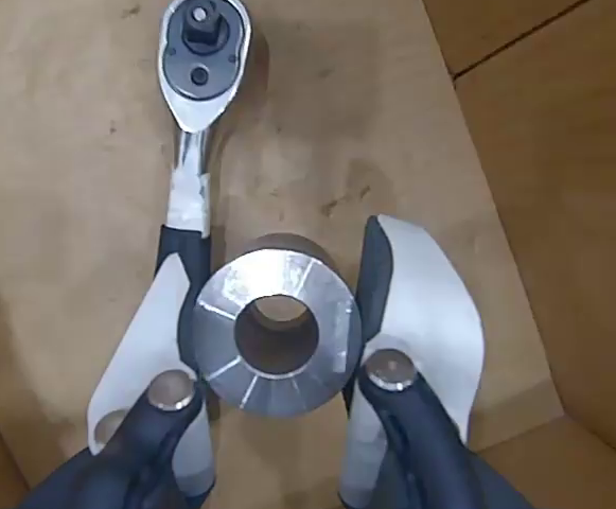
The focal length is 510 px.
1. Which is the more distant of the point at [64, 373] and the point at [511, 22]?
The point at [64, 373], I'd say.
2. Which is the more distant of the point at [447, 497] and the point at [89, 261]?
The point at [89, 261], I'd say.
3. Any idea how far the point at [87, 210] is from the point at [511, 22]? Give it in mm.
The distance is about 159 mm.
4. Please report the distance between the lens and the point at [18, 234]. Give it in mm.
I'd estimate 193 mm.
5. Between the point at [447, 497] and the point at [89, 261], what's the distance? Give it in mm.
Looks like 167 mm.
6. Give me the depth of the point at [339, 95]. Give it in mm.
Close to 191 mm.
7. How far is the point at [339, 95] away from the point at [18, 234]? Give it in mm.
It comes to 132 mm.
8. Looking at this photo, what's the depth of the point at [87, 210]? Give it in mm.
Depth: 194 mm.
